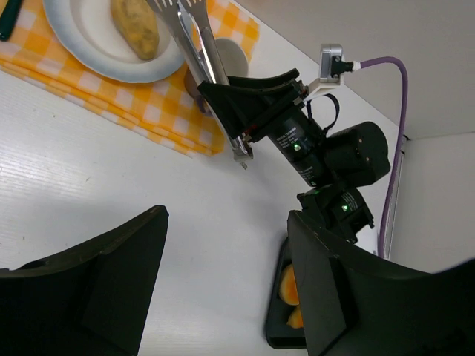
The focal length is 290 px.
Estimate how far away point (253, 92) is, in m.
0.34
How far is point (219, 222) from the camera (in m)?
0.55
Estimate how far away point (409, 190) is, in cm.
94.6
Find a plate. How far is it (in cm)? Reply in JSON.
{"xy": [83, 26], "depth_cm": 41.9}
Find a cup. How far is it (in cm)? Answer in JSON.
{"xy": [233, 57], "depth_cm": 47.1}
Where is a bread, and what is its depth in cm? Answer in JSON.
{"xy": [134, 18], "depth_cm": 42.8}
